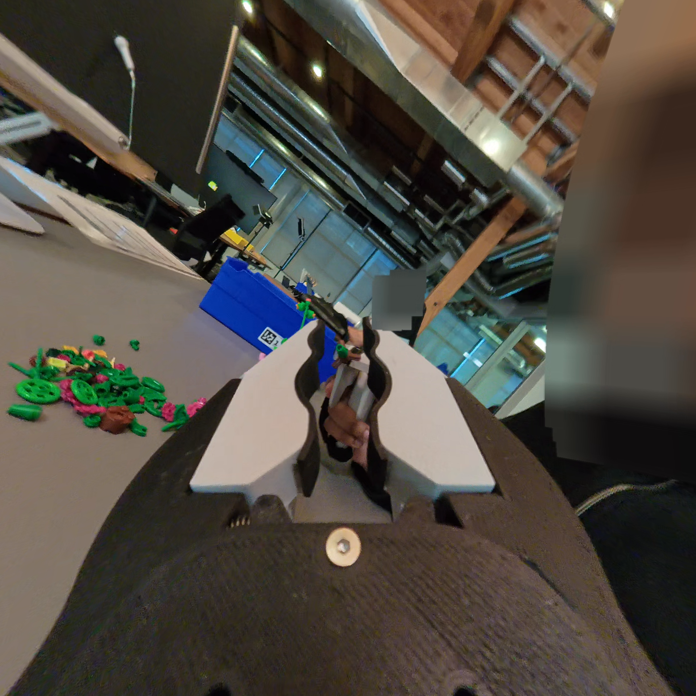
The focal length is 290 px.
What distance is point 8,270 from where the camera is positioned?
24.5cm

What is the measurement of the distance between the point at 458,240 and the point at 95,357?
171.78 inches

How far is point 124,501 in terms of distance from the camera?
6.1 cm

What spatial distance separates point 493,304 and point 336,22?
11.819ft

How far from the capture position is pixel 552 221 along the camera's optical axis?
2.311 metres

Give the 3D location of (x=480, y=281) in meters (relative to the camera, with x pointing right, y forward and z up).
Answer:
(1.837, 4.038, 0.925)

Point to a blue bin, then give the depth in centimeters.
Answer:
(248, 301), 51.8 centimeters

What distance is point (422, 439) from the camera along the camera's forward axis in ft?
0.243

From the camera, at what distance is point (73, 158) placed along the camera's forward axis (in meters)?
1.958

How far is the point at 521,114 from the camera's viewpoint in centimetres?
274.8

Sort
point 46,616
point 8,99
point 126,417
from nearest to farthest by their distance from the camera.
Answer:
point 46,616 → point 126,417 → point 8,99

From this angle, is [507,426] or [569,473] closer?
[569,473]

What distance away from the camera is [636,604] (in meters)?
0.173

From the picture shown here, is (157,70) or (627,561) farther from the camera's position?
(157,70)

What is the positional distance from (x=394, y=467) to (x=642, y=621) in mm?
223

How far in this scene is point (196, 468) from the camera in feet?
0.219

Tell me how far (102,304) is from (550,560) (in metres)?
0.391

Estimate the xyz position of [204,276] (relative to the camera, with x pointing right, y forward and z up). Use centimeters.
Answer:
(-170.7, 346.9, 85.5)
